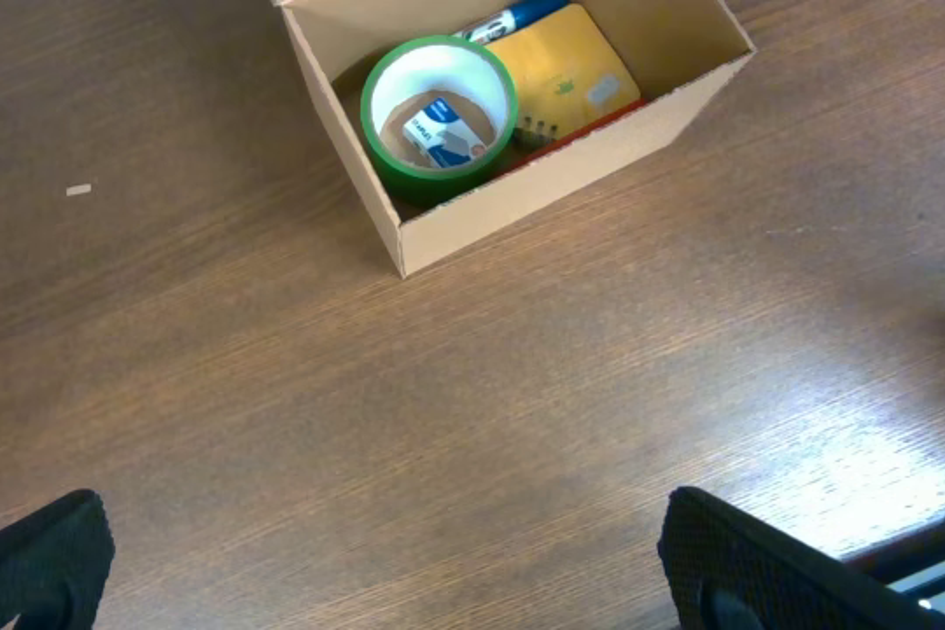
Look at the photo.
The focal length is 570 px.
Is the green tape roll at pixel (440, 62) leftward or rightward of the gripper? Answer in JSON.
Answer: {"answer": "right"}
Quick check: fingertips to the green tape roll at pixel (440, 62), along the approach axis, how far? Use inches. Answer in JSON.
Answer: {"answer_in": 12.1}
